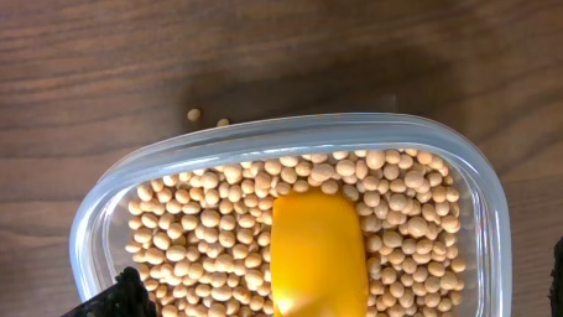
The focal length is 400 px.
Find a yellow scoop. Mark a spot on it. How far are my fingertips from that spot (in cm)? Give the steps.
Where the fingertips would meet: at (335, 299), depth ≈ 9.5 cm
Yellow scoop: at (319, 273), depth ≈ 15.5 cm
Forward = object depth - fingertip depth = 15.5 - 9.5 = 6.0 cm
Right of the fingertips ≈ -0.6 cm
Down from the fingertips ≈ 1.2 cm
Total distance = √(forward² + right² + down²) = √(6.0² + (-0.6)² + 1.2²) = 6.1 cm
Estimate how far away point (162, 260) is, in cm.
16.6
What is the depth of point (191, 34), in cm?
19.7
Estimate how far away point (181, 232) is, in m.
0.165
